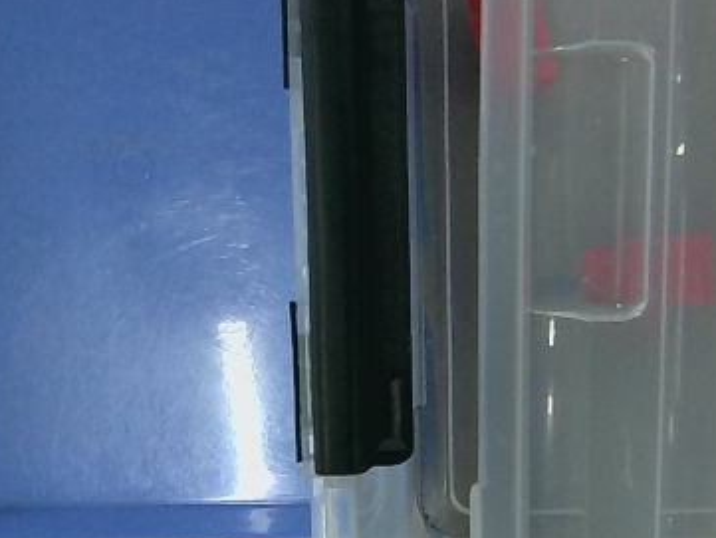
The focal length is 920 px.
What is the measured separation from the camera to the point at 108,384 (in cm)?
47.9

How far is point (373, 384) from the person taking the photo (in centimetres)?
29.4

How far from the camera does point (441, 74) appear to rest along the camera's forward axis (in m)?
0.454

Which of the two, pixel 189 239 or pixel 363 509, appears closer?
pixel 363 509

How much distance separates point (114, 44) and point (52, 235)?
0.099 metres

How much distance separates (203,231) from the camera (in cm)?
47.1

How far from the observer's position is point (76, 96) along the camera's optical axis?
0.475m

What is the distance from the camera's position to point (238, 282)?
1.543 feet

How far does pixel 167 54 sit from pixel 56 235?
4.18 inches

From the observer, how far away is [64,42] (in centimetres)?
47.5

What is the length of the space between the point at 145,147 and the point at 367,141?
210 mm

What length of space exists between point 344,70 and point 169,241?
21.1cm

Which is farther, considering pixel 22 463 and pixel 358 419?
pixel 22 463

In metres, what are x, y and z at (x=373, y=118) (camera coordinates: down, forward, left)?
(-0.047, 0.294, -0.005)

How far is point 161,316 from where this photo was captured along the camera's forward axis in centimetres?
47.5

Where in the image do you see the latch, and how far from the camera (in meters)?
(356, 179), 0.291 meters

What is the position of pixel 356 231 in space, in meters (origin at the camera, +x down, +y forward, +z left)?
(-0.012, 0.292, 0.000)
